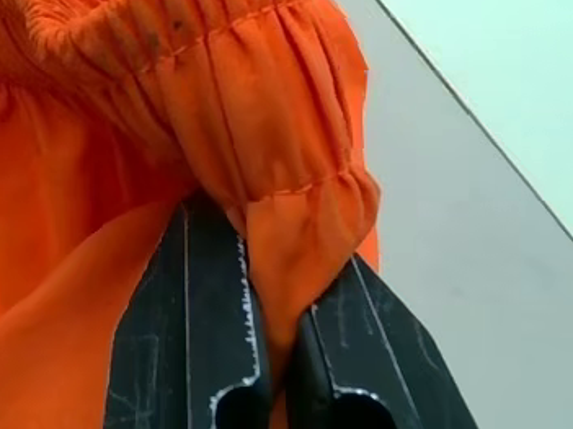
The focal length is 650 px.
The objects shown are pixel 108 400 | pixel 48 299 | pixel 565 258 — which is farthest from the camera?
pixel 565 258

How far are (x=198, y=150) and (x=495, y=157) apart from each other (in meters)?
0.319

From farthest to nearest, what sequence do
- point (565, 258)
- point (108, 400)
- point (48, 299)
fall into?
point (565, 258) > point (48, 299) > point (108, 400)

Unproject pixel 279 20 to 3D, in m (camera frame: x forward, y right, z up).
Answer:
(0.070, -0.001, 0.021)

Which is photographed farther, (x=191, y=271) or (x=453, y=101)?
(x=453, y=101)

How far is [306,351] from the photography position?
6.6cm

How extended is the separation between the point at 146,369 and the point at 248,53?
34 millimetres

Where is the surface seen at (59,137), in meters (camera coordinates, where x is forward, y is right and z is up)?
(0.105, -0.038, 0.013)

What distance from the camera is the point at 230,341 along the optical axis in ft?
0.207

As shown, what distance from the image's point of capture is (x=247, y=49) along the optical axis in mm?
68

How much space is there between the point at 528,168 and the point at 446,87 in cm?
6.3

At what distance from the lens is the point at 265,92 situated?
0.222ft

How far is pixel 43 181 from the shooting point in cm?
11.1

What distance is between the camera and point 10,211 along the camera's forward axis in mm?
115

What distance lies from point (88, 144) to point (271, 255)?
0.048m

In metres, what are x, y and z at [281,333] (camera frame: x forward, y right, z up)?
(0.068, -0.001, -0.012)

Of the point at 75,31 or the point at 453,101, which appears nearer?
the point at 75,31

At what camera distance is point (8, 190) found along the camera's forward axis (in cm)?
11.5

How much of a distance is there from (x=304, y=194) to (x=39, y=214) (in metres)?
0.064

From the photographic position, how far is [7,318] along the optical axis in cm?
9.7

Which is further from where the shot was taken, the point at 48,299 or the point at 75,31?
the point at 48,299

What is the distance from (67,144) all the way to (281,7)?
0.051 meters

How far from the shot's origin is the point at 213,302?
0.215 feet
